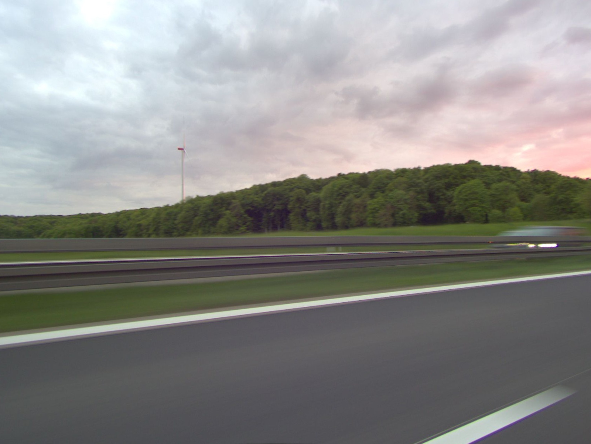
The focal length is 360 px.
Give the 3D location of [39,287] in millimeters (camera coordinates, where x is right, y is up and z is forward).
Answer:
(-3774, -927, 5184)

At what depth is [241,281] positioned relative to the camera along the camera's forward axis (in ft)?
27.6

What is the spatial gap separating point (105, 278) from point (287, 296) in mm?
3258

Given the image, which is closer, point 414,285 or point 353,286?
point 353,286

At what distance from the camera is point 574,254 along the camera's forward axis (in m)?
14.7

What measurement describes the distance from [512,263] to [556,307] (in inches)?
257

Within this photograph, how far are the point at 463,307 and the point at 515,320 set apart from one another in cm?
90

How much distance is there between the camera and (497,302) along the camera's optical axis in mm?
7271

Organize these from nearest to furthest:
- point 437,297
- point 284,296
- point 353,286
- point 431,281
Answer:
point 284,296 → point 437,297 → point 353,286 → point 431,281

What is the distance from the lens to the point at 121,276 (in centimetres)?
580

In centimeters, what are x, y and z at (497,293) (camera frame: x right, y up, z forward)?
(442, -152, 821)

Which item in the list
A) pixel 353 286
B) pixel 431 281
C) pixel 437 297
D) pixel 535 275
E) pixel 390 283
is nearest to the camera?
pixel 437 297

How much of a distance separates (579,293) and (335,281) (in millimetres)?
5366

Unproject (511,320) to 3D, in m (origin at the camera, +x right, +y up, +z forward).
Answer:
(3.45, -1.51, 5.99)

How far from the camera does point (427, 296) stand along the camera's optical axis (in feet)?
24.9

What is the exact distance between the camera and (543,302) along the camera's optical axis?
24.5 ft

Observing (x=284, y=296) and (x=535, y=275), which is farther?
(x=535, y=275)

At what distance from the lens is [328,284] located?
803 centimetres

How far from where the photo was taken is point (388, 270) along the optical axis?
33.3 ft

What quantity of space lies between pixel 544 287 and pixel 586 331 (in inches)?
163

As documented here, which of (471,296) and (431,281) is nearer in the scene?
(471,296)

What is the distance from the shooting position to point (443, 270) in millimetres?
10584

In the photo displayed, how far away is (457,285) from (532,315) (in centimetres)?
274
